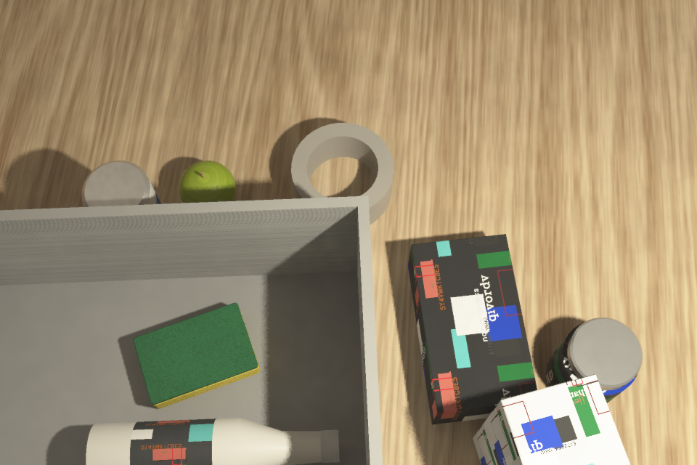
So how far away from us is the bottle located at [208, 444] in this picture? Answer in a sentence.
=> It's about 79.8 cm away.
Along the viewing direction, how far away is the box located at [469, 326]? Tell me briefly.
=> 84.0 cm.
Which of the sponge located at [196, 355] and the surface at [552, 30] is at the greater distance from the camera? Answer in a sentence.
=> That would be the surface at [552, 30].
